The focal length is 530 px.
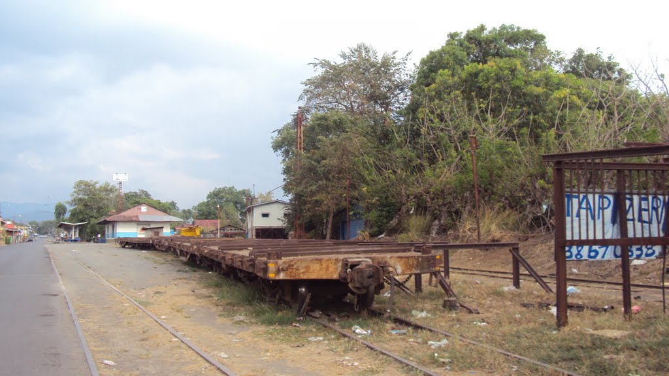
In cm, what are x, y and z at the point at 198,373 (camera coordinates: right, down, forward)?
(-136, 185, 525)

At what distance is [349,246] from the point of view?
32.3 feet

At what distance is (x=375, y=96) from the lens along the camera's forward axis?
31.6 metres

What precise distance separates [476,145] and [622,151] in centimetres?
1301

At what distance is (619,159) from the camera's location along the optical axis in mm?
13539

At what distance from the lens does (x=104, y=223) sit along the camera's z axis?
229ft

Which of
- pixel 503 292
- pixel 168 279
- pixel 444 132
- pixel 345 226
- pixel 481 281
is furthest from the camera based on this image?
pixel 345 226

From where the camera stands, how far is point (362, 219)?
27.9 metres

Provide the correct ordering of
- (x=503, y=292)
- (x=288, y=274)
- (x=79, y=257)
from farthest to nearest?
(x=79, y=257) → (x=503, y=292) → (x=288, y=274)

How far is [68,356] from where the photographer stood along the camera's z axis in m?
5.93

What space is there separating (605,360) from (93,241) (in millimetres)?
83882

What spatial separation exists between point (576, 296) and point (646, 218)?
3.10 m

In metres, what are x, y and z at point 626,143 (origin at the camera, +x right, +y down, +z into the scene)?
(3.54, -0.53, 6.38)

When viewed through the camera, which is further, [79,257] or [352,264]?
[79,257]

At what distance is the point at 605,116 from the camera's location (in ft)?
54.0

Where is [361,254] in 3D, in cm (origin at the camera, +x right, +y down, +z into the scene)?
(40, 98, 774)

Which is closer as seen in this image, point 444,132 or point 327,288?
point 327,288

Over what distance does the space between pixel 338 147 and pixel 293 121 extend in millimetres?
15237

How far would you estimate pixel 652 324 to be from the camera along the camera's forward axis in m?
5.86

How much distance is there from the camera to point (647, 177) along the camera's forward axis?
656 cm

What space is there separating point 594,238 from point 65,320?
770cm

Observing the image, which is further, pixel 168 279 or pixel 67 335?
pixel 168 279

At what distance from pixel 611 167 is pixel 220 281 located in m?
9.09
